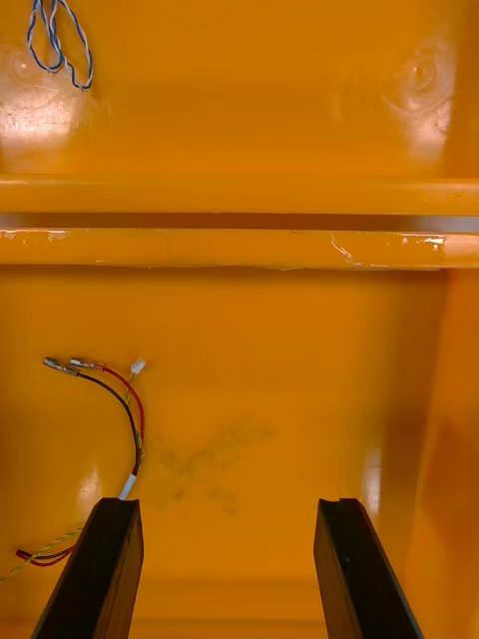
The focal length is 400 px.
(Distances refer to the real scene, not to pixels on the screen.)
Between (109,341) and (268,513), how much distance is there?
0.160 metres

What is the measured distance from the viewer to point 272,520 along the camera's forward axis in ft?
0.894

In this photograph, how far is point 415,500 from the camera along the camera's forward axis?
27.0 centimetres

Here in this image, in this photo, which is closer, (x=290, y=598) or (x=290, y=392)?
(x=290, y=392)

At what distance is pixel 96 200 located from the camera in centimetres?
16.0

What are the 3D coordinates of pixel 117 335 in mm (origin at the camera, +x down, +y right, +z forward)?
(10, -69, 240)

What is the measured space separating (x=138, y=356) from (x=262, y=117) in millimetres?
155

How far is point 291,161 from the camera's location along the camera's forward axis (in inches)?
8.52

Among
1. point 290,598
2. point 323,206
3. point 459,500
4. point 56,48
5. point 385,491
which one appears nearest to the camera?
point 323,206

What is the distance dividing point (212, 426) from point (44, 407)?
0.108 m

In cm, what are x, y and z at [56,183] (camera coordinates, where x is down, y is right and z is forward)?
(-5.5, -7.1, 16.0)

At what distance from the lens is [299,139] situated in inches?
8.41

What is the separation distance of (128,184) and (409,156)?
15.6 cm

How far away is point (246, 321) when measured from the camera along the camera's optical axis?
0.783 ft

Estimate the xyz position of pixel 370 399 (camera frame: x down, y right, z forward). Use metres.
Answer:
(0.052, 0.090, 0.252)

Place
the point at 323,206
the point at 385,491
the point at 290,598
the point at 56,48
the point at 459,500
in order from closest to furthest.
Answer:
the point at 323,206 < the point at 56,48 < the point at 459,500 < the point at 385,491 < the point at 290,598

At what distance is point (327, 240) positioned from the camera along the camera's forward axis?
163 millimetres

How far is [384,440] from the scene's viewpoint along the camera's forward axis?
10.19 inches

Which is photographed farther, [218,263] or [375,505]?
[375,505]

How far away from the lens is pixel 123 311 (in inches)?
9.30

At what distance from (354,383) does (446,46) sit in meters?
0.192

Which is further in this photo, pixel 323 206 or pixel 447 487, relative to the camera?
pixel 447 487

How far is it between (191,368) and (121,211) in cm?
11.5
